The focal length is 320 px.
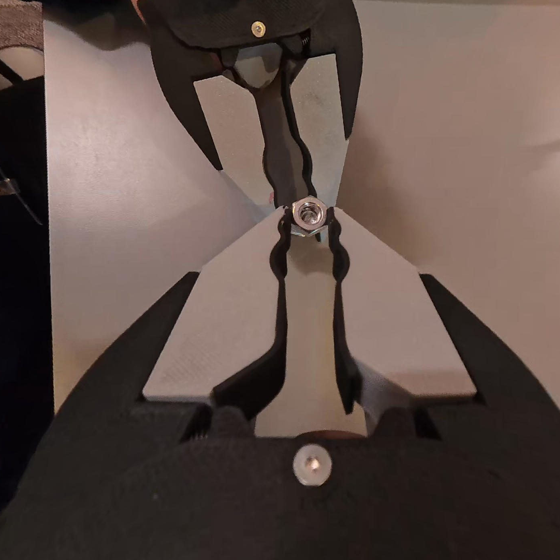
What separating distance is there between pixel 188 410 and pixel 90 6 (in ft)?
0.98

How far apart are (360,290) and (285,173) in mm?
167

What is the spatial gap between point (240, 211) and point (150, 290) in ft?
0.26

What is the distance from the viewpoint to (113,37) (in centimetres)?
22.7

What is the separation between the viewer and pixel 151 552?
4.8 cm

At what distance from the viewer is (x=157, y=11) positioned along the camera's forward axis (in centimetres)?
12.4

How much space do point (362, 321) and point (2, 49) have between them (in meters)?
1.34

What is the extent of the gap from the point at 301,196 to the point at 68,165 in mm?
160

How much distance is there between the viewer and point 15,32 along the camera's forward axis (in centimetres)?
95.9

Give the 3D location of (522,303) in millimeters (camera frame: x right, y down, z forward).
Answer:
(189, 18, 239)

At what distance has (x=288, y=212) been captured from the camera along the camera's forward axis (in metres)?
0.12

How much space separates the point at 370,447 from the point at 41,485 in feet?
0.17

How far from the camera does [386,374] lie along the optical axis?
0.07m

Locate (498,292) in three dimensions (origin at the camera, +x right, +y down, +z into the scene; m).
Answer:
(0.170, 0.009, 0.238)

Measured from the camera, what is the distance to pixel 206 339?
7.9 centimetres

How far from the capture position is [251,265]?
99 mm

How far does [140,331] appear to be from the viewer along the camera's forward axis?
0.270 feet

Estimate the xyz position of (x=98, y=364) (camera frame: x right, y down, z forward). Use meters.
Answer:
(-0.038, 0.017, 0.076)
